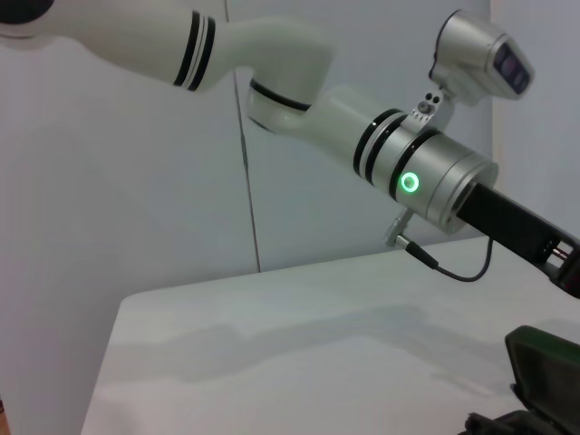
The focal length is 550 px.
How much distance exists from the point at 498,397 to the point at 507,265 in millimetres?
285

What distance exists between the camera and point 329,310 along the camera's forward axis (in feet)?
1.981

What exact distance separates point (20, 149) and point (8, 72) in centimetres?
8.4

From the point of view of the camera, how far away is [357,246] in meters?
0.766

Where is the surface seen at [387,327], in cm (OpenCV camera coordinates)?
(9.2, 11.0, 55.8)

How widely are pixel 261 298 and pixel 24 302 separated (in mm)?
290

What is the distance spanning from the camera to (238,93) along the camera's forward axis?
26.27 inches

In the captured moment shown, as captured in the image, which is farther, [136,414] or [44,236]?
[44,236]

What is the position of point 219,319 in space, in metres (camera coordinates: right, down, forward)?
(-0.084, 0.110, 0.603)

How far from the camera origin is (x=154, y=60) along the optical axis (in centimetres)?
34.8

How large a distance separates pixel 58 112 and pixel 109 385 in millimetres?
318

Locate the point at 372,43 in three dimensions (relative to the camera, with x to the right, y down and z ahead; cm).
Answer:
(9.8, -22.6, 70.8)

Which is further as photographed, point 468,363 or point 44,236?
point 44,236

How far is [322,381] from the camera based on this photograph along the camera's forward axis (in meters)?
0.472

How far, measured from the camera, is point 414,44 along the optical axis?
72.6cm

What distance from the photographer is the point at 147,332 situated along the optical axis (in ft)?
1.933

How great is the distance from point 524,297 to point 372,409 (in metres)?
0.260

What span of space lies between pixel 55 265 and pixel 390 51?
499mm

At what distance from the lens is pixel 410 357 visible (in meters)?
0.499

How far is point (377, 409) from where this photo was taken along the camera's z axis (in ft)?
1.418

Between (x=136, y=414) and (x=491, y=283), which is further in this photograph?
(x=491, y=283)
